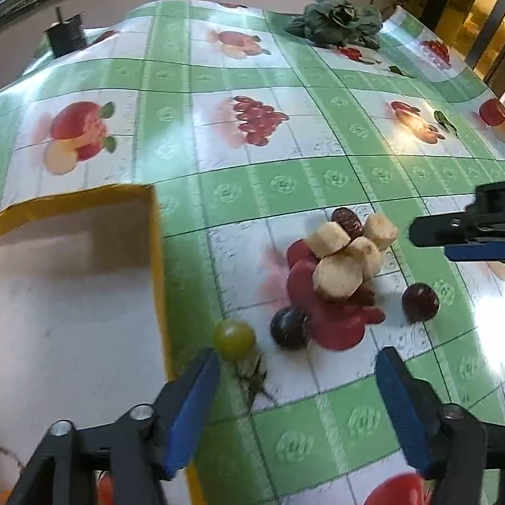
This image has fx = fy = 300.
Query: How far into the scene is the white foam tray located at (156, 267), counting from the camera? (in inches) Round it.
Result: In camera coordinates, the white foam tray located at (156, 267) has a depth of 6 inches.
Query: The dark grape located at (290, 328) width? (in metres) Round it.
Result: The dark grape located at (290, 328) is approximately 0.02 metres in width.
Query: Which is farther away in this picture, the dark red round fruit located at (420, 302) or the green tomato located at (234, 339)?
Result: Between the dark red round fruit located at (420, 302) and the green tomato located at (234, 339), the greater distance from the camera belongs to the dark red round fruit.
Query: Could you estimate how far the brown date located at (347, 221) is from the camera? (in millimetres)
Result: The brown date located at (347, 221) is at a depth of 224 millimetres.
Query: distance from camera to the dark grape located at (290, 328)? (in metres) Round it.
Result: From the lens, the dark grape located at (290, 328) is about 0.18 metres away.
